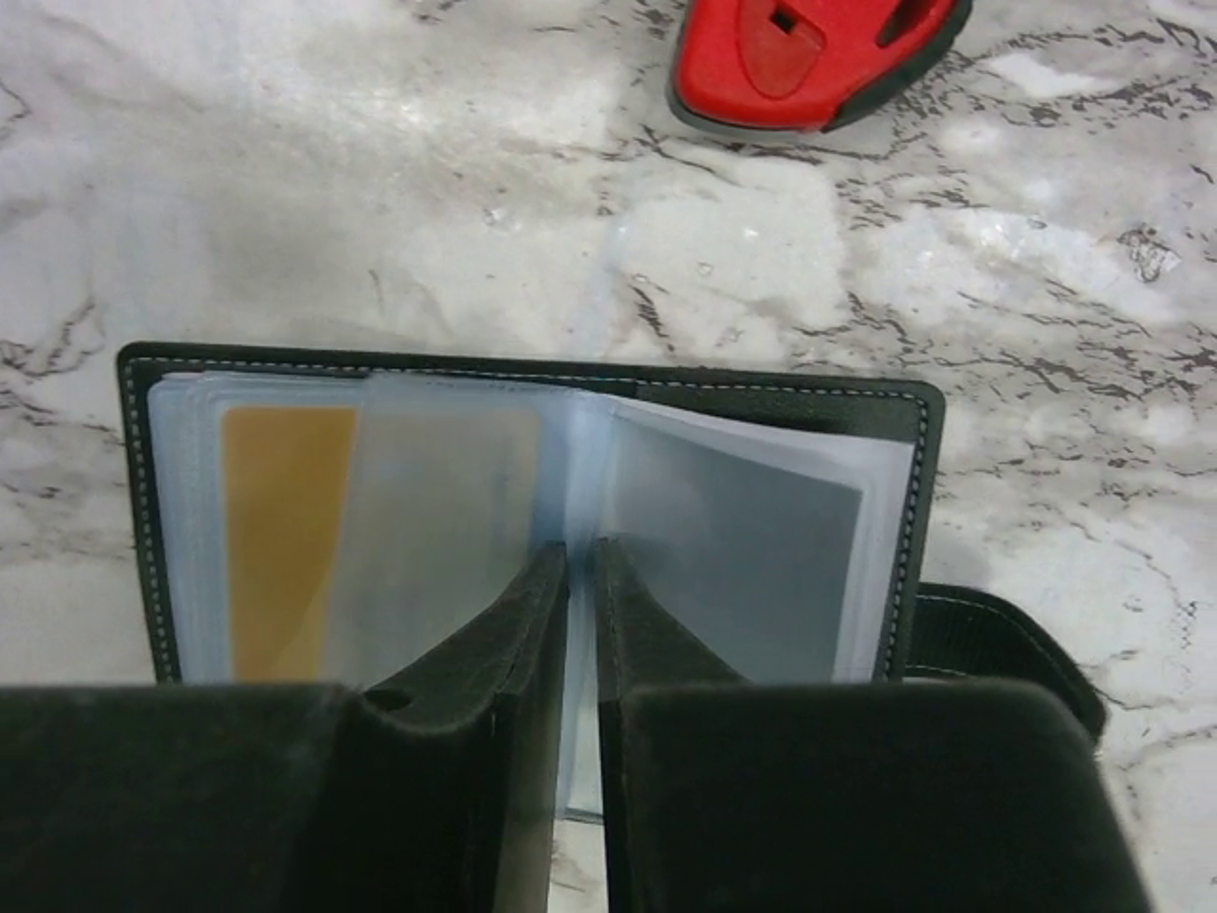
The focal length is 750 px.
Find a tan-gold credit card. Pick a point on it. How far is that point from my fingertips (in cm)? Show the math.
Where the fingertips would meet: pixel (582, 559), depth: about 14.9 cm
Tan-gold credit card: pixel (286, 543), depth: about 14.8 cm
Ahead = object depth - fingertip depth = 14.8 - 14.9 = -0.1 cm
Right of the fingertips: about -5.9 cm
Down from the fingertips: about -0.3 cm
Distance = sqrt(ahead^2 + right^2 + down^2) = sqrt((-0.1)^2 + (-5.9)^2 + (-0.3)^2) = 5.9 cm
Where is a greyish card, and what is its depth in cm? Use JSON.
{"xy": [761, 552], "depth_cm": 14.3}
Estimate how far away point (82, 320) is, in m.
0.147
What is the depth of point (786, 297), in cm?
13.9
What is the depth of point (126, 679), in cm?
16.9
